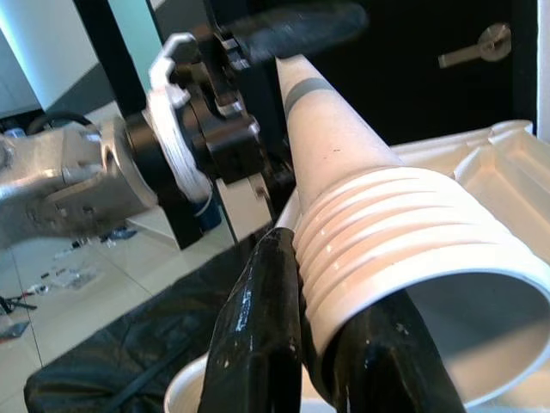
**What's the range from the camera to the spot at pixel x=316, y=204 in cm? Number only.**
7.6

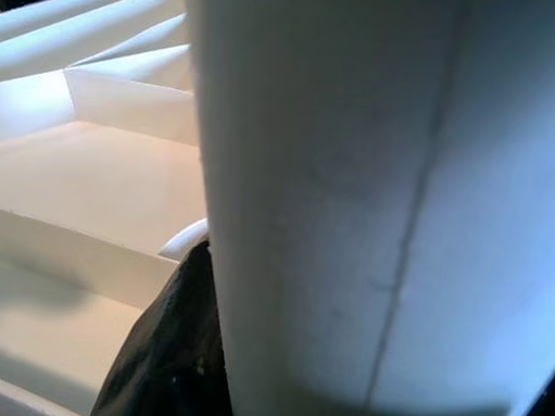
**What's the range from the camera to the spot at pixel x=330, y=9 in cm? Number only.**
4.0

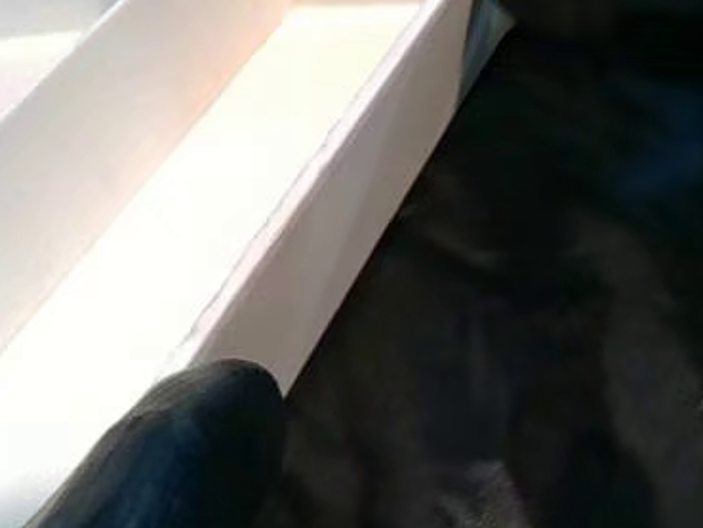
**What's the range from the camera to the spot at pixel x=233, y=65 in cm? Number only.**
20.0

